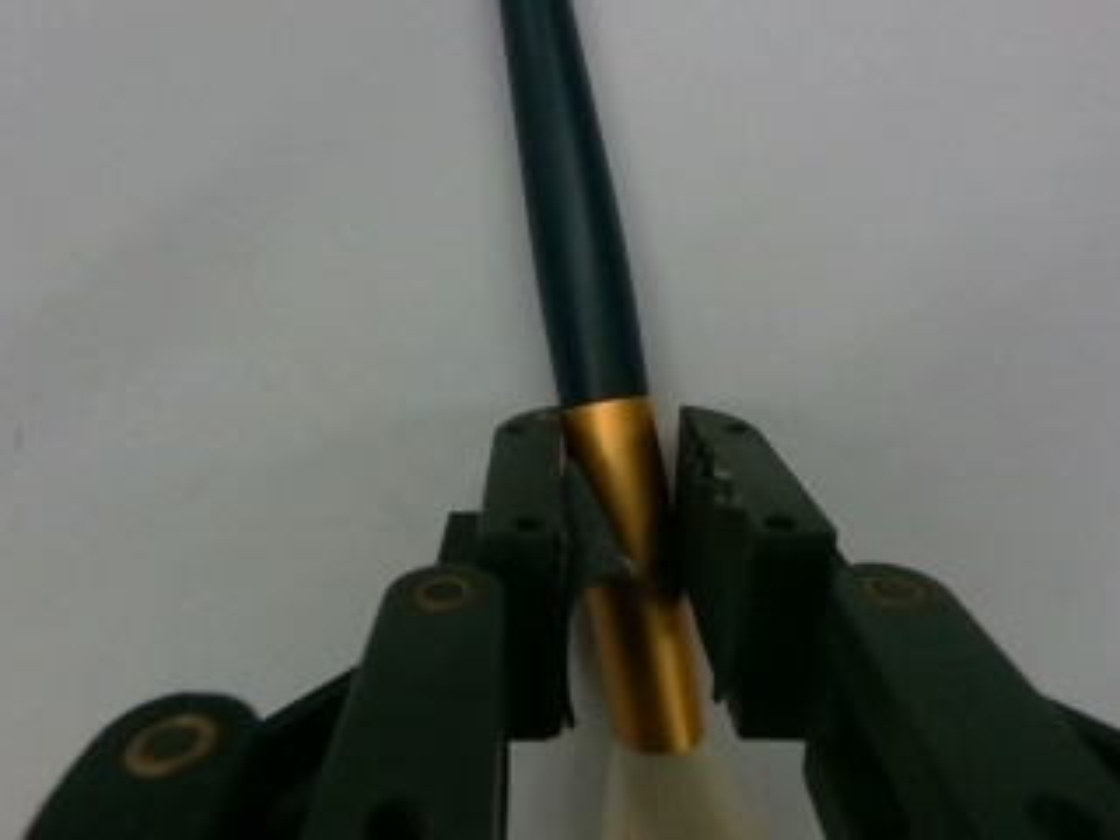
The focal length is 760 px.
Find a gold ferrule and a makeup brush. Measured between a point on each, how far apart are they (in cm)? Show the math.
Gold ferrule: at (638, 610), depth ≈ 9.3 cm
Makeup brush: at (677, 799), depth ≈ 9.1 cm
Gap in the image plane ≈ 2.3 cm
Depth gap = 9.3 − 9.1 = 0.2 cm
Straight-line distance = √(gap in the image plane² + depth gap²) = √(2.3² + 0.2²) = 2.3 cm
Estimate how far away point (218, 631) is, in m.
0.120
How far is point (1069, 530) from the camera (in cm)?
11.7
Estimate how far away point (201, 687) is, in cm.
12.0
